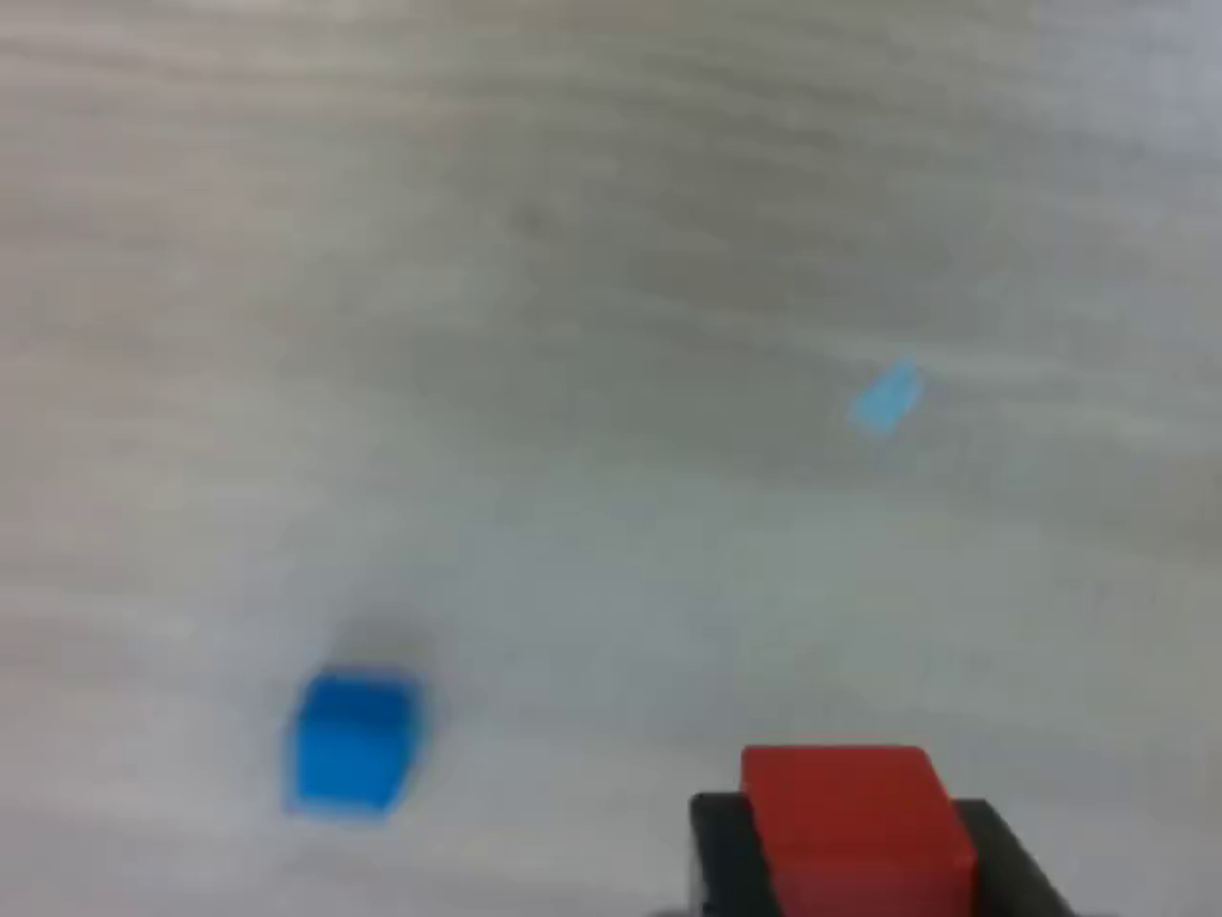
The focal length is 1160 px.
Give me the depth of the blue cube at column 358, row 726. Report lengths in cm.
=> about 28.1 cm
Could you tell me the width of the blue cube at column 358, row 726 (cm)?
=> about 3.0 cm
